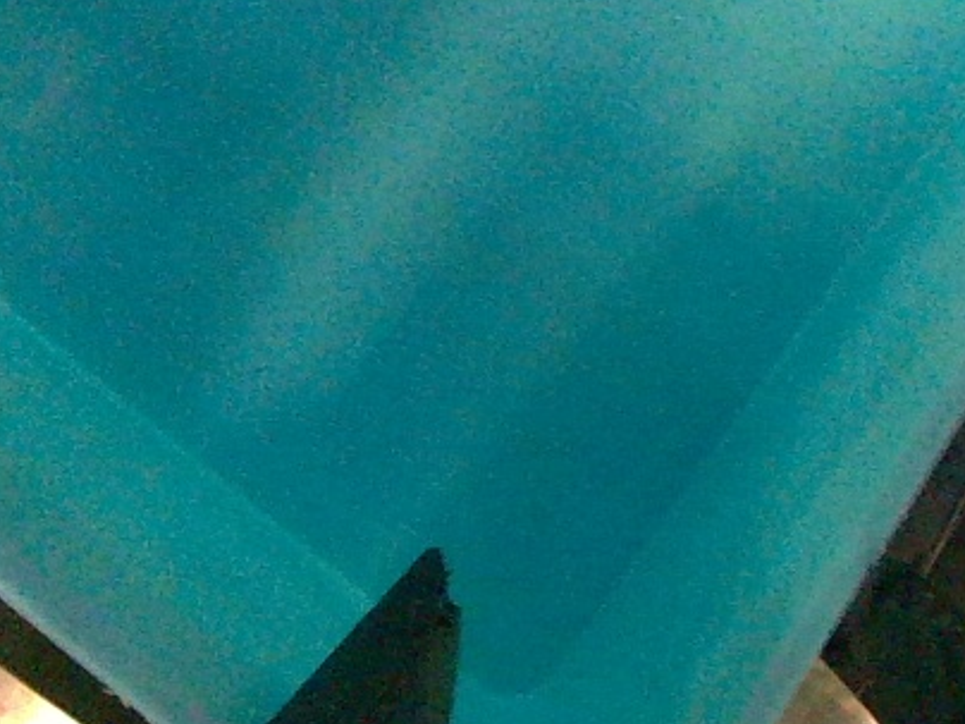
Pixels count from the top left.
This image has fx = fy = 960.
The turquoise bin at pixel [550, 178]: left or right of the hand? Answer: Left.
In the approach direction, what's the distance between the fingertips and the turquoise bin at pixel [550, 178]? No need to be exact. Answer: 4 inches.
